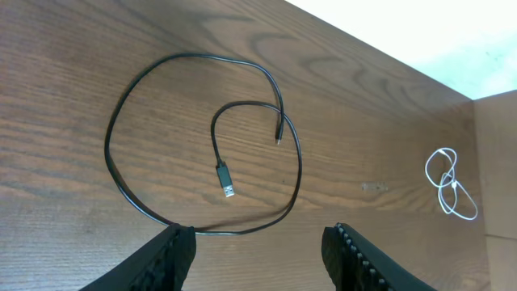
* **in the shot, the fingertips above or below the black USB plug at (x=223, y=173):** below
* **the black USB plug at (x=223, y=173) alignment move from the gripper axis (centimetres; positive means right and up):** -4.9, -11.6
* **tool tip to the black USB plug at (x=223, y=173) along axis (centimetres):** 22.9
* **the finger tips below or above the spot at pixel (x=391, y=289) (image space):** above
